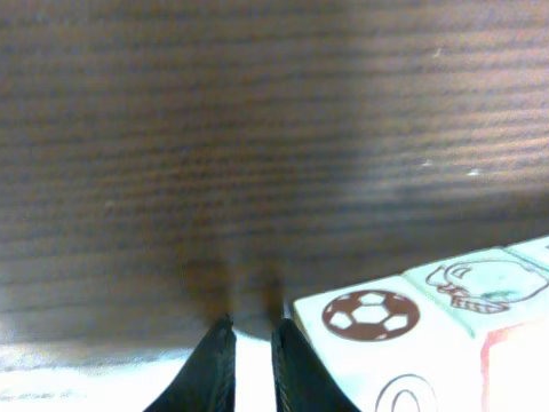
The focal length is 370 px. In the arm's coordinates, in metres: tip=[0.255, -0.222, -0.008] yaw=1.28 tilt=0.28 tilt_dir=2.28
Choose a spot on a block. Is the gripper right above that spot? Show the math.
Block: pixel (397, 353)
Spot straight below the gripper: (248, 330)
Gap right in the picture ~ 0.028 m
Gap up in the picture ~ 0.007 m (measured in the arm's xy plane; from this camera angle, the point appears below the landing spot)
Picture right, in the arm's axes = (cos(yaw), sin(yaw)) = (cos(1.28), sin(1.28)) = (0.287, 0.958)
Picture up, in the arm's axes = (-sin(yaw), cos(yaw)) = (-0.958, 0.287)
Move = gap right * picture right + gap up * picture up = 0.028 * (0.287, 0.958) + 0.007 * (-0.958, 0.287) = (0.001, 0.029) m
Target = tip + move = (0.255, -0.222) + (0.001, 0.029) = (0.256, -0.193) m
Distance to move = sqrt(0.001**2 + 0.029**2) = 0.029 m
Lined up (within 0.02 m)? 0.029 >= 0.02, so no
